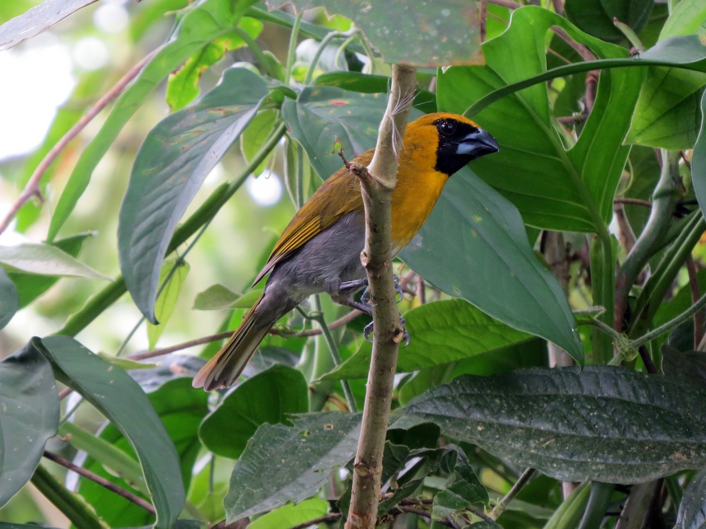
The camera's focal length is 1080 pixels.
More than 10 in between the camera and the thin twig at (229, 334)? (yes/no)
yes
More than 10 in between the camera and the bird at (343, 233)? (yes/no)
yes
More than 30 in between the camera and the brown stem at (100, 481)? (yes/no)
no
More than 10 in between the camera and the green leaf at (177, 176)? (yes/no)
yes
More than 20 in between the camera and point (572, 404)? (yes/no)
no
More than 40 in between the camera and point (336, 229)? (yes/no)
no
